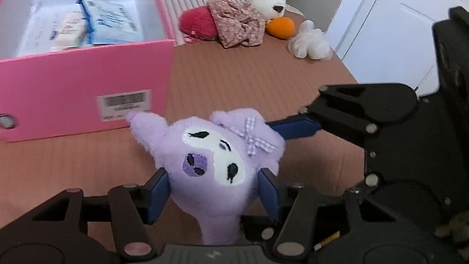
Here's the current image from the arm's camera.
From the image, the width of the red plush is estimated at 5.7 cm.
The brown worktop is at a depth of 36.1 cm.
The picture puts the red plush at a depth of 37.9 cm.
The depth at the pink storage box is 20.2 cm.
